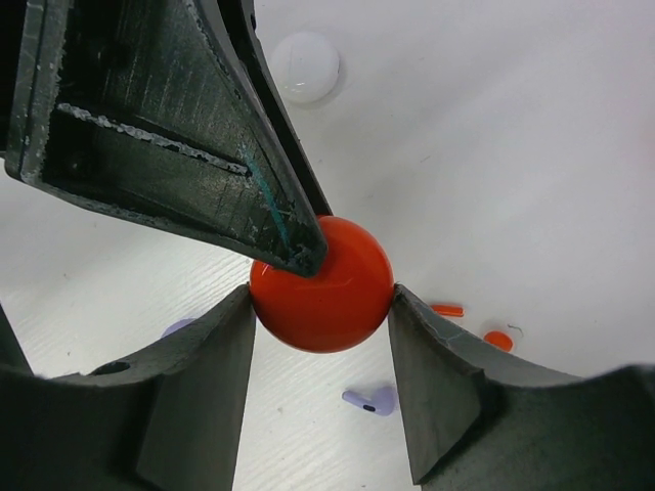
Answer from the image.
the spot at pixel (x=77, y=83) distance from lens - 4 inches
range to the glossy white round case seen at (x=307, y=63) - 11 inches
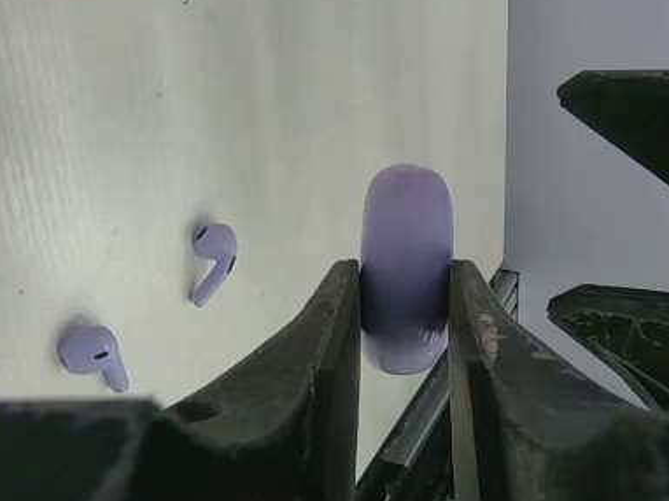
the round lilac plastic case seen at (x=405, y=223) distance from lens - 6 inches
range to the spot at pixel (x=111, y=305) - 9 inches
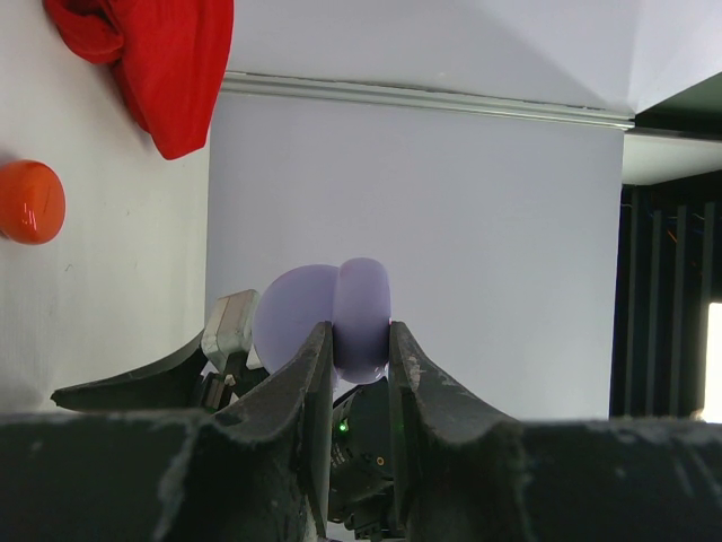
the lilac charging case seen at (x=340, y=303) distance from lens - 6 inches
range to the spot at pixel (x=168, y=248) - 23 inches
